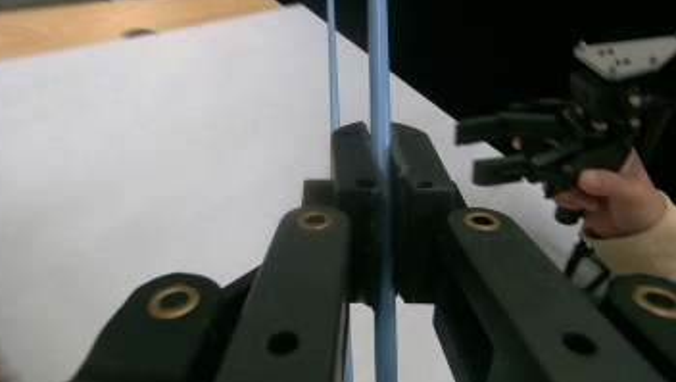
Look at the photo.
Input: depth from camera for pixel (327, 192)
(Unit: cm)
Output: That's 10.1 centimetres.
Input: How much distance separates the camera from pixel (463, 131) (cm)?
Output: 37.9 centimetres.
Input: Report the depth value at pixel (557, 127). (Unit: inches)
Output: 13.7 inches, roughly.
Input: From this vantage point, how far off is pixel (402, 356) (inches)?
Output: I'd say 12.1 inches.
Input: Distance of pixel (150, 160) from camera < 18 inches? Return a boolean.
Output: true
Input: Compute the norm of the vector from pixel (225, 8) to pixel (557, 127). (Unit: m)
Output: I get 0.470 metres.
